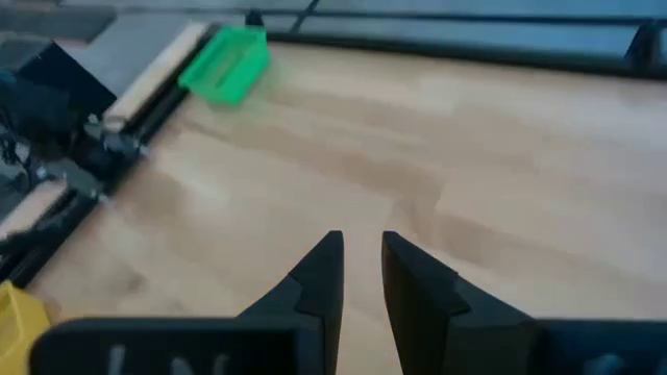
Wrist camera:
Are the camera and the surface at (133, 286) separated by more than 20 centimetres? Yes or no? yes
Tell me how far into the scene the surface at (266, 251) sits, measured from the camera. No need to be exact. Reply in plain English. From where the picture was taken, the surface at (266, 251) is about 43 centimetres away.
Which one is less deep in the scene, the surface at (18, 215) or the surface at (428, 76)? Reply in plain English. Between the surface at (18, 215) and the surface at (428, 76), the one closer to the camera is the surface at (428, 76).
